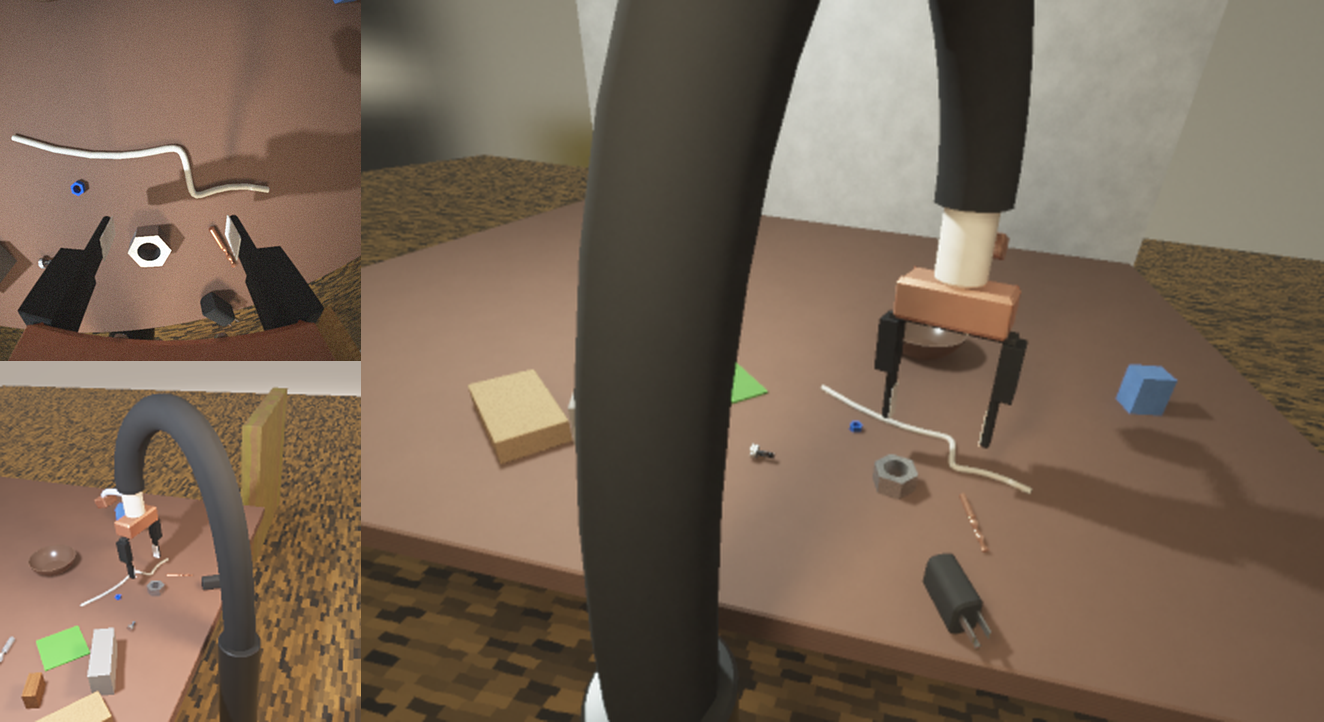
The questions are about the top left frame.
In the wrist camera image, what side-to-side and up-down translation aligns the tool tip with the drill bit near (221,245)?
Needs 5.7 cm right and 5.1 cm down to point at the drill bit near (221,245).

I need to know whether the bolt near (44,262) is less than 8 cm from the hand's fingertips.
Nope.

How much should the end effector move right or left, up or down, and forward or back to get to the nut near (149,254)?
2.2 cm left, 5.8 cm down and 3.9 cm forward in the gripper frame.

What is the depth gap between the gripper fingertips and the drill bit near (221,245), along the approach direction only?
Close to 4.4 cm.

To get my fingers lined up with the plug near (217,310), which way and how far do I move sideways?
About 6.0 cm right, I think.

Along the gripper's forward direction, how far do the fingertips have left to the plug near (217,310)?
About 2.1 cm.

